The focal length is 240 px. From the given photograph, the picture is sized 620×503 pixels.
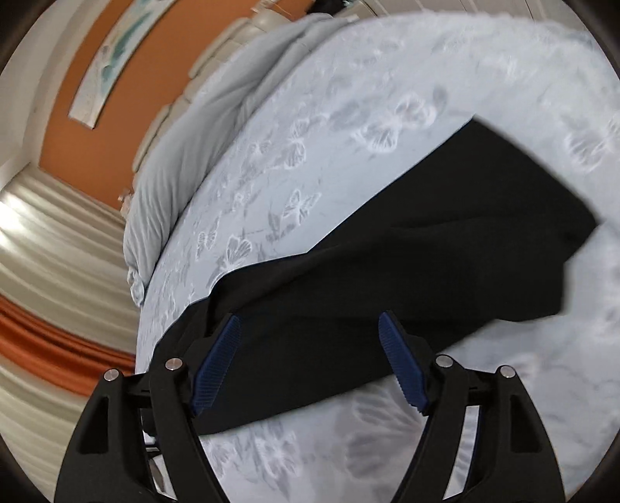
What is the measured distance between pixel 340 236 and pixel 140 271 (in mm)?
1124

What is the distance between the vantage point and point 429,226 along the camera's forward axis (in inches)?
6.65

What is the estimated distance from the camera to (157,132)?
1376 millimetres

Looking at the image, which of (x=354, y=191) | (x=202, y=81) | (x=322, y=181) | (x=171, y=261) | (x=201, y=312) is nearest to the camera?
(x=354, y=191)

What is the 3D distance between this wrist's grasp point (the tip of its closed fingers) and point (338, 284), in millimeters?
86

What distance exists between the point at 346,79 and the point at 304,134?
6.37 inches

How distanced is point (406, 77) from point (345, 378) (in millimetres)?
386

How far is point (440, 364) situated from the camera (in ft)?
0.220

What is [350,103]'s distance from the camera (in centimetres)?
33.1

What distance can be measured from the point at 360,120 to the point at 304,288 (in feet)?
0.793

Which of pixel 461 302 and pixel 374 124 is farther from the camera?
pixel 374 124

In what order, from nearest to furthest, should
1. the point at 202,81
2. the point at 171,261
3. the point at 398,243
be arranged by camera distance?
the point at 398,243
the point at 171,261
the point at 202,81

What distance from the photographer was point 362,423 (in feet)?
0.479

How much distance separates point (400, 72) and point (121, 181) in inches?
95.04

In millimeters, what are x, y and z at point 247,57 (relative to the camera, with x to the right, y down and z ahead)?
(-261, -841, 749)

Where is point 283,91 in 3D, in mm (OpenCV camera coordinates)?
(-81, -534, 661)

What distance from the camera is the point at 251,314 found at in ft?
0.932

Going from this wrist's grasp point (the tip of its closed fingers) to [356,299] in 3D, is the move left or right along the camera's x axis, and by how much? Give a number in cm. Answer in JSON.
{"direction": "right", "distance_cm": 4.0}

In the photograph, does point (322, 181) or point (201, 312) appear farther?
point (201, 312)

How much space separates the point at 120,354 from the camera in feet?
3.800

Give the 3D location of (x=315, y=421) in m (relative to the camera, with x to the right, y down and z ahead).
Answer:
(0.006, 0.151, 0.173)

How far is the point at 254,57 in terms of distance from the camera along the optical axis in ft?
2.345

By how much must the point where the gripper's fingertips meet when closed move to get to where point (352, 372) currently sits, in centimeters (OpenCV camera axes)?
(3.4, 6.0, 4.1)

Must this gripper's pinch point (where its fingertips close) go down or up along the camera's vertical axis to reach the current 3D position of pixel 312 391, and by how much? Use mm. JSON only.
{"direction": "down", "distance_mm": 89}

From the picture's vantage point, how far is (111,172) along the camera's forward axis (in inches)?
62.03

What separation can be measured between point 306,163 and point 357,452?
1.190ft

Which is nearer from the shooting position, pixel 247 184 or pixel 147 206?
pixel 247 184
